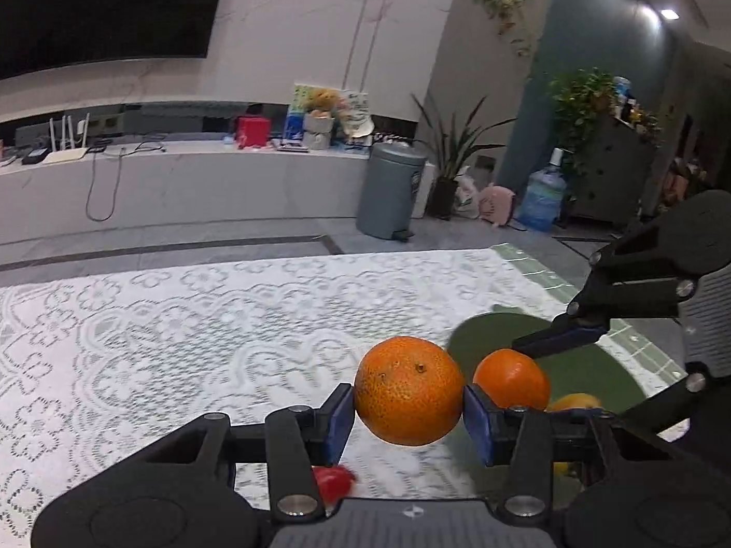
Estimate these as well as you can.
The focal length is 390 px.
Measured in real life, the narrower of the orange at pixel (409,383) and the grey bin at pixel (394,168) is the orange.
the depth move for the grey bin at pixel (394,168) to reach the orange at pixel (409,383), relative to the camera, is closer
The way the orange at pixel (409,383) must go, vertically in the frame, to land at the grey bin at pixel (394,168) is up.
